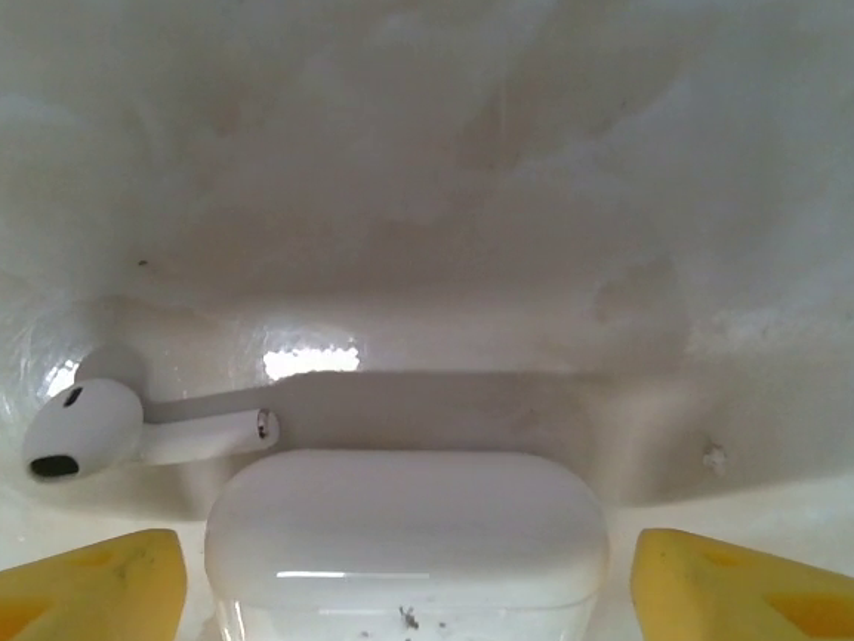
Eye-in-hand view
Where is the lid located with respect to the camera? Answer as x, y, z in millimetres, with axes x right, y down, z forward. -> (-8, 26, 78)
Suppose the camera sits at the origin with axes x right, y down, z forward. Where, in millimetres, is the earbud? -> (-42, 12, 77)
